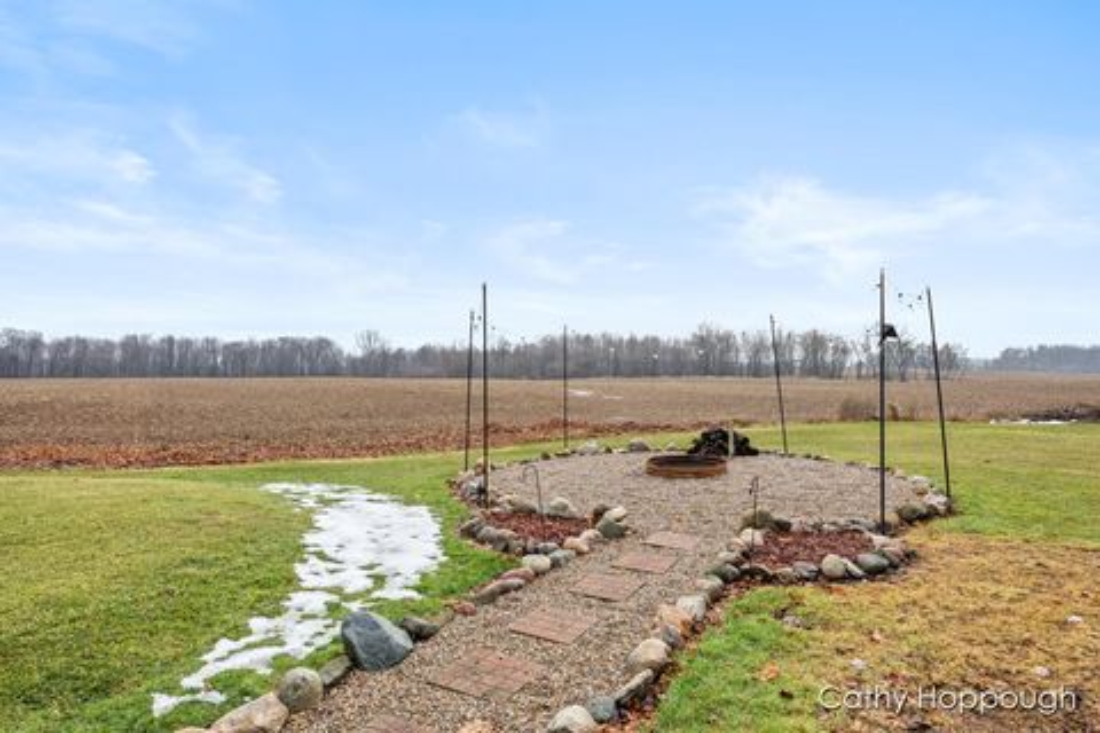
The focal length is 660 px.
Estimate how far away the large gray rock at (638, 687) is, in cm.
477.3
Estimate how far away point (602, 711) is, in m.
4.512
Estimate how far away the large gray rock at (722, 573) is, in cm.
728.5
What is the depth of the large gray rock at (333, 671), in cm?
516.8
